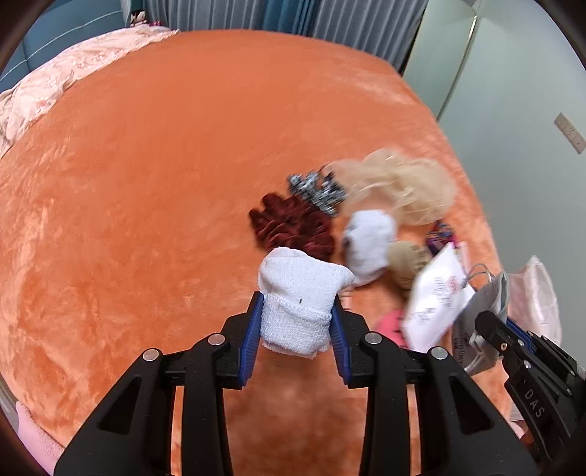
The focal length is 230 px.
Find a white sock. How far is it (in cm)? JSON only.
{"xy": [371, 230], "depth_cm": 19.7}
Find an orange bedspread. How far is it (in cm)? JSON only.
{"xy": [129, 192], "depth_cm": 22.1}
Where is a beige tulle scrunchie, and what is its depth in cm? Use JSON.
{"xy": [416, 190], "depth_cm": 23.4}
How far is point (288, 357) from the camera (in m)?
0.17
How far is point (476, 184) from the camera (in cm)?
113.3
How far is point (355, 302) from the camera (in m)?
0.20
